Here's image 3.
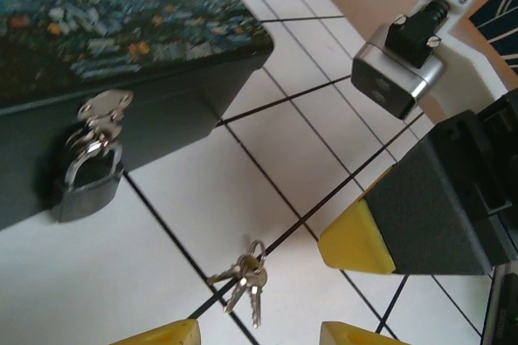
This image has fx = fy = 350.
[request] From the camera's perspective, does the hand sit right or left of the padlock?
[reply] right
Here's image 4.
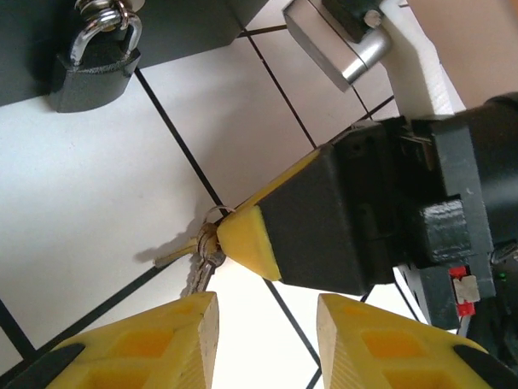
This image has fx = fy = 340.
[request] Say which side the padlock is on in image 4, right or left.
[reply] left
